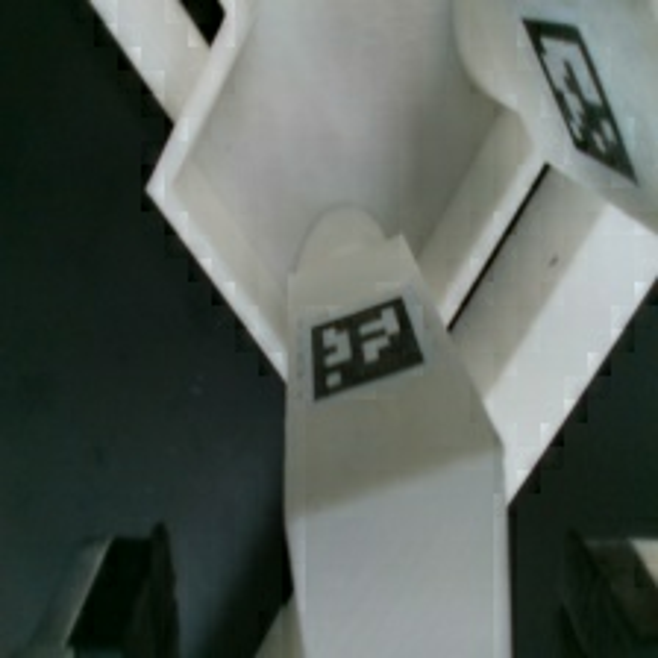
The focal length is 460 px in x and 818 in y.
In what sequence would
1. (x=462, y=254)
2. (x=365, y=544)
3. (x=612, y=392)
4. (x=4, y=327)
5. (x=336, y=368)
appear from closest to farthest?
(x=365, y=544), (x=336, y=368), (x=462, y=254), (x=4, y=327), (x=612, y=392)

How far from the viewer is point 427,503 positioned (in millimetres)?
64

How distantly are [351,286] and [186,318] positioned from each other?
6.6 cm

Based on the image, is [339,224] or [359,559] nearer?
[359,559]

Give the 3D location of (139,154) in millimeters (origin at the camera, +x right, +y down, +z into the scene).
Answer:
(-58, -28, 138)

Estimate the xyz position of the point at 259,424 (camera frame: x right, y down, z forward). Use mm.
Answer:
(-25, 20, 160)

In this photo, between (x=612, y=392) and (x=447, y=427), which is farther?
(x=612, y=392)

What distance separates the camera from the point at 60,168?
13.8cm

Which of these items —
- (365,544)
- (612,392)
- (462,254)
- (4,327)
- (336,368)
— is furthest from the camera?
(612,392)

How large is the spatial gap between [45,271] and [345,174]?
0.09m

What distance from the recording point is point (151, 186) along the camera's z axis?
0.367ft

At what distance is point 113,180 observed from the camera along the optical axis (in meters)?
0.14

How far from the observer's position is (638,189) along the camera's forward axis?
7.7 centimetres

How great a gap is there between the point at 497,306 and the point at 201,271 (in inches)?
3.64

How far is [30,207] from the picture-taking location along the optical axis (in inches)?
5.48

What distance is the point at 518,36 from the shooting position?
94mm

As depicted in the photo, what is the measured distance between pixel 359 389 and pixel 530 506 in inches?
4.78

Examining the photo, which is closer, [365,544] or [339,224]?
[365,544]

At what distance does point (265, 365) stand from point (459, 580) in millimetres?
98

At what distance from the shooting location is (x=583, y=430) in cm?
17.0

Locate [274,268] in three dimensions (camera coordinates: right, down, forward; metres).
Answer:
(-0.019, -0.010, 0.146)

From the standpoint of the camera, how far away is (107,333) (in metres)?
0.15

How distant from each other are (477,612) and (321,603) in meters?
0.02
